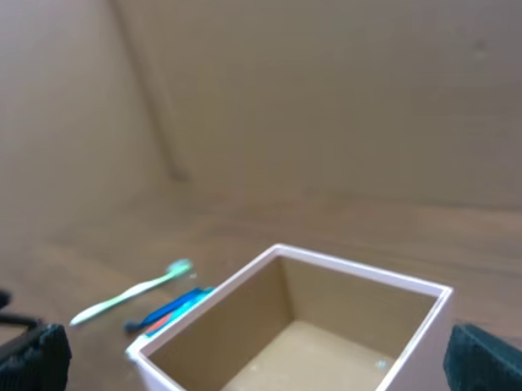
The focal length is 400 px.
**Question:** If we only count the gripper's forward direction, how far is the box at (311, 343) from the fingertips? A rough figure will do.
**Answer:** Approximately 25 cm

**Question:** lateral delta fingertips to the box
A rough figure will do.
**Answer:** Right: 6 cm

